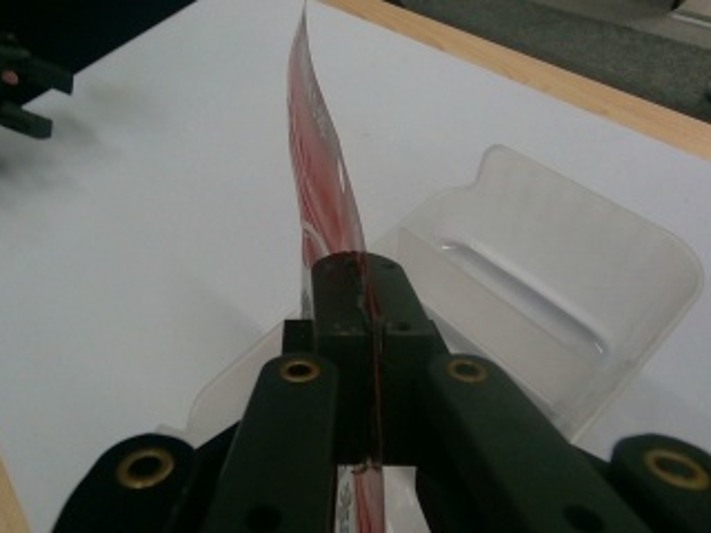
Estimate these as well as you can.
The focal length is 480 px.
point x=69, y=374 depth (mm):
333
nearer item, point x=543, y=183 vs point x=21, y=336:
point x=543, y=183
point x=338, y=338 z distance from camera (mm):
80
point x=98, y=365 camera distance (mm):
334
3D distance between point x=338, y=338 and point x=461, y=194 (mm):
260
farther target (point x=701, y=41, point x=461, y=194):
point x=701, y=41
